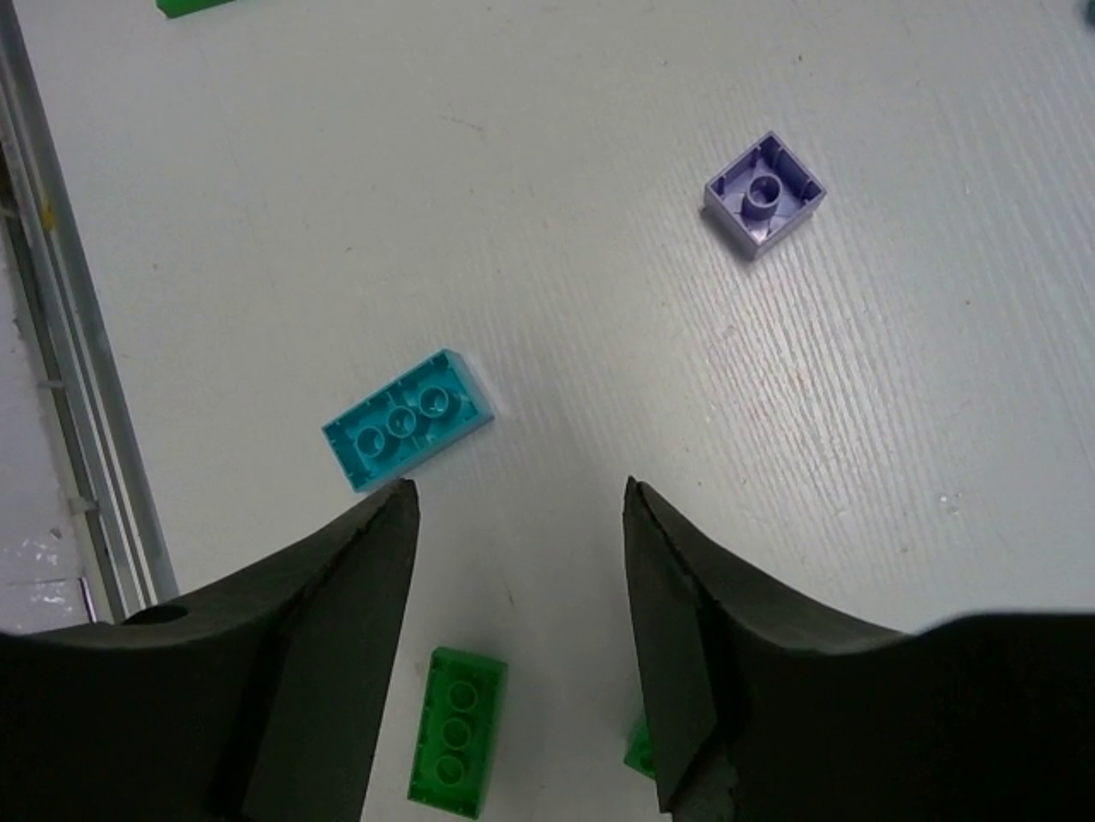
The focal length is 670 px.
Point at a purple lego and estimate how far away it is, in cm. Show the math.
Location: (765, 192)
Edge pixels: (734, 163), (791, 229)
Apparent size = √((791 − 734)² + (229 − 163)²) = 87 px
Physical size ≈ 3.3 cm
Distance = focal length × physical size ÷ apparent size = 670 × 3.3 ÷ 87 = 25.4 cm
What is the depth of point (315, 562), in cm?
9.6
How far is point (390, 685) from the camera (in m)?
0.295
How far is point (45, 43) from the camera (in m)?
0.340
